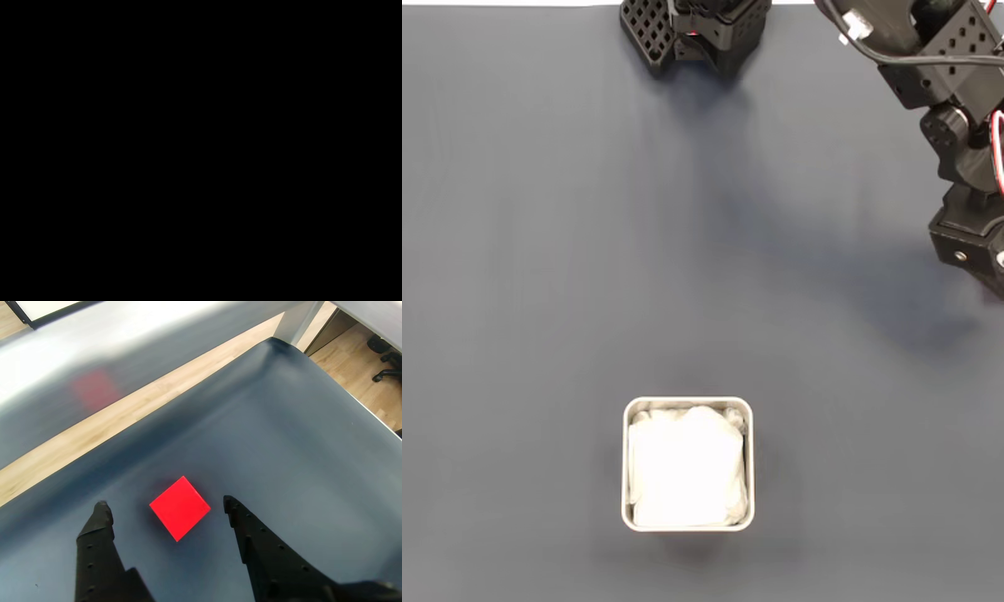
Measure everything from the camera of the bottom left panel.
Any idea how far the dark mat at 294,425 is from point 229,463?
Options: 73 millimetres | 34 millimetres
73 millimetres
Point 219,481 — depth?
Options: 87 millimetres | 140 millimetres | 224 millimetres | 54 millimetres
224 millimetres
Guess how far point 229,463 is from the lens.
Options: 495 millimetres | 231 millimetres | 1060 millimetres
231 millimetres
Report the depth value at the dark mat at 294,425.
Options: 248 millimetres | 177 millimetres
248 millimetres
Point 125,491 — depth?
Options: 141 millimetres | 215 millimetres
215 millimetres
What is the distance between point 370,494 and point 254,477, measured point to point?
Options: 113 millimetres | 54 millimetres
113 millimetres
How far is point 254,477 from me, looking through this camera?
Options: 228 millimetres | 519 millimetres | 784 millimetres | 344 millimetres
228 millimetres
